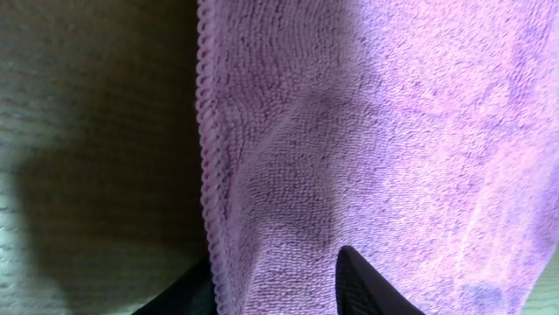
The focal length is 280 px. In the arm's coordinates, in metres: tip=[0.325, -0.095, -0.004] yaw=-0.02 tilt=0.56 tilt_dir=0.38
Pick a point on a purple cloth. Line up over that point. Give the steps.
Purple cloth: pixel (379, 104)
Spot straight below the gripper: (271, 249)
Error right in the image: about 0.046 m
Error up in the image: about 0.049 m
Image right, in the arm's axes = (cos(yaw), sin(yaw)) = (cos(-0.02), sin(-0.02)) = (1.000, -0.020)
Image up, in the arm's axes = (-sin(yaw), cos(yaw)) = (0.020, 1.000)
Move = error right * image right + error up * image up = 0.046 * (1.000, -0.020) + 0.049 * (0.020, 1.000) = (0.047, 0.048) m
New position = tip + move = (0.325, -0.095) + (0.047, 0.048) = (0.372, -0.047) m
Length of the move = sqrt(0.047^2 + 0.048^2) = 0.067 m
Lined up before moving (within 0.02 m)? 0.067 >= 0.02, so no
